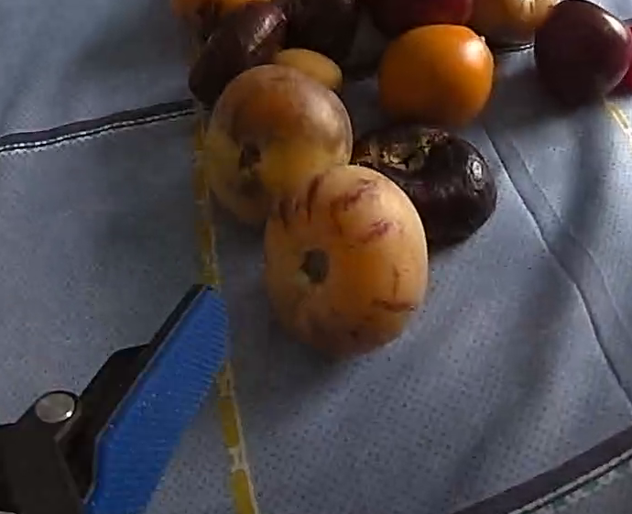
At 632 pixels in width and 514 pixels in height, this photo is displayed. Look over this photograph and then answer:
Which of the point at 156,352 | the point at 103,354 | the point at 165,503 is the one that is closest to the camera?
the point at 156,352

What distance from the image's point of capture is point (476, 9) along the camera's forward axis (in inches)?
7.72

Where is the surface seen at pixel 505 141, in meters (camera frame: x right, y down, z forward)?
(0.066, -0.040, 0.187)

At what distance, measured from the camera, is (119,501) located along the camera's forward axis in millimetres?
75

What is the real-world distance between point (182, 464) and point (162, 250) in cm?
6.7

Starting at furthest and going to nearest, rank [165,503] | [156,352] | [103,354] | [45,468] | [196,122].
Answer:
[196,122] → [103,354] → [165,503] → [156,352] → [45,468]

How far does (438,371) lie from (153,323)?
81 mm

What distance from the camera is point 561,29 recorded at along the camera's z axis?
0.18 m

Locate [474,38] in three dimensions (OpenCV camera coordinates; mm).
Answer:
(51, -72, 171)

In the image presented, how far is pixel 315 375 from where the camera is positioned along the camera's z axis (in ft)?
0.49

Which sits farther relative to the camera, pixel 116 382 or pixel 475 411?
pixel 475 411

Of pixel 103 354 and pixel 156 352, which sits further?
pixel 103 354

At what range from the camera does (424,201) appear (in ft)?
0.51

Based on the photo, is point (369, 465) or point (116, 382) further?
point (369, 465)

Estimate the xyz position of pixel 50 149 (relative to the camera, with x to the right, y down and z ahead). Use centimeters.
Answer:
(-10.2, -3.5, 19.5)

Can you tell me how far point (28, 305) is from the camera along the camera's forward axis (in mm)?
164

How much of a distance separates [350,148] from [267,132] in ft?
0.09

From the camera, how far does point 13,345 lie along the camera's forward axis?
0.16m

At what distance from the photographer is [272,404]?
0.476 feet

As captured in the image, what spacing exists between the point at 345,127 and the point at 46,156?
0.385 feet

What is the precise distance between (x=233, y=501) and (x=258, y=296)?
0.06m

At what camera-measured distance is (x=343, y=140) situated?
0.513 ft

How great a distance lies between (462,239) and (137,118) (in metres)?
0.13
